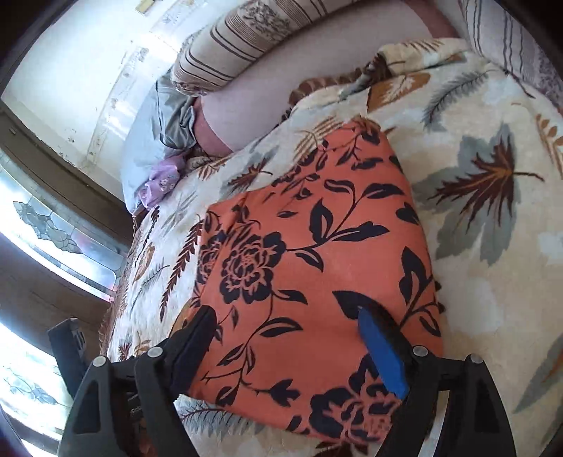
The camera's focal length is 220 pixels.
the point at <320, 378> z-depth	4.2 inches
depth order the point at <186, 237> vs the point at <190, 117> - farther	The point at <190, 117>
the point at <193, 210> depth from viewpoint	17.8 inches
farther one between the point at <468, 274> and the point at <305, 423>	The point at <468, 274>
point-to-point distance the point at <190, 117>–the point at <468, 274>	27.0 inches
